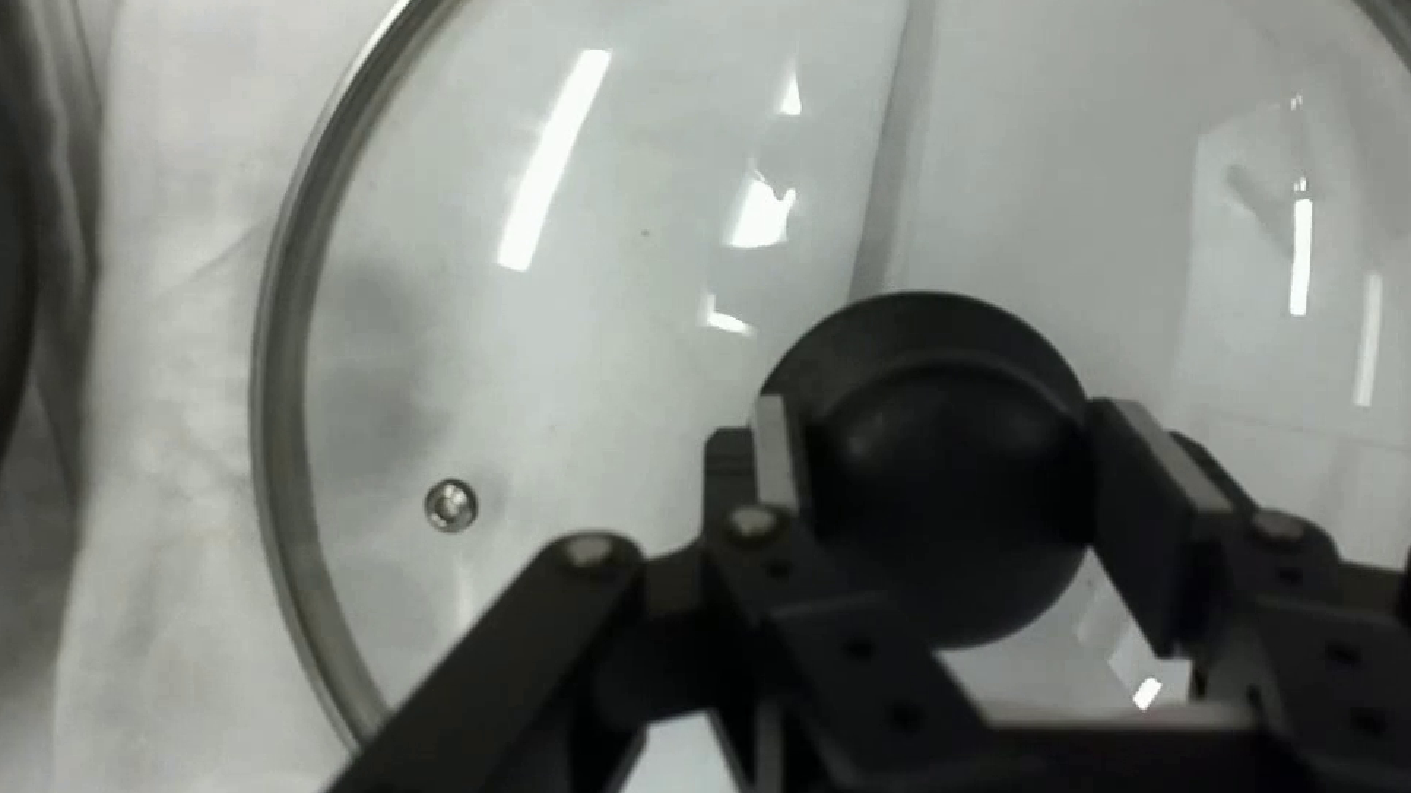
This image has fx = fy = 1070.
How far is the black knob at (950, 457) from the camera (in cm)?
16.4
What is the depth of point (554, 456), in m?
0.212
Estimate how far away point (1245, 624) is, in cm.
10.4
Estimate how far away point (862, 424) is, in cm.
15.7
